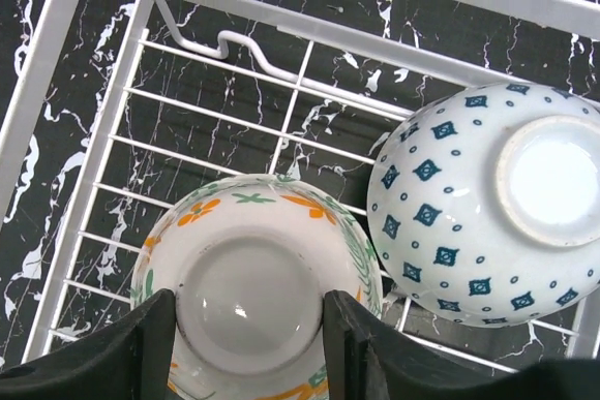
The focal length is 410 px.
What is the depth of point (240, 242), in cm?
14.4
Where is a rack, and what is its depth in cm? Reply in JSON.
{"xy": [18, 128], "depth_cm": 14.8}
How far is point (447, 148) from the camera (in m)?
0.161
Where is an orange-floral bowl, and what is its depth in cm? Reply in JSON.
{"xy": [249, 250], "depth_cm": 14.4}
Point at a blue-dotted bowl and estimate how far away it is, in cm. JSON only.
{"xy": [486, 186], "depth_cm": 15.0}
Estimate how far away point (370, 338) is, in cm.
9.4
